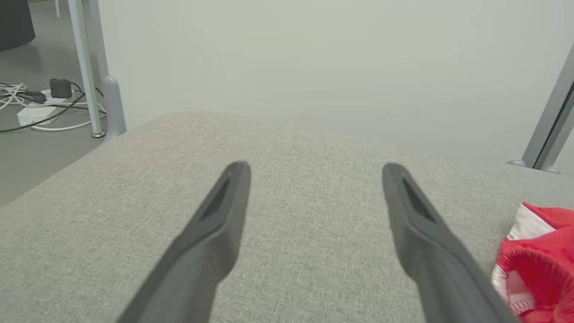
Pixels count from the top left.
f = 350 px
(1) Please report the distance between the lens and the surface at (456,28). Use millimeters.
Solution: Close to 595 millimeters.
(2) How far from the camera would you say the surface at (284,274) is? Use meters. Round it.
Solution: 0.24 meters, roughly.
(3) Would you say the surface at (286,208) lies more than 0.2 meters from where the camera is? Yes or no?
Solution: Yes
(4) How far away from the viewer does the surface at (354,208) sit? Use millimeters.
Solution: It's roughly 303 millimeters from the lens.
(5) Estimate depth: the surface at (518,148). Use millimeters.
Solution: Approximately 658 millimeters.
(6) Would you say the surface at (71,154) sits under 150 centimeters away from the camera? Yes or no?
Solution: Yes
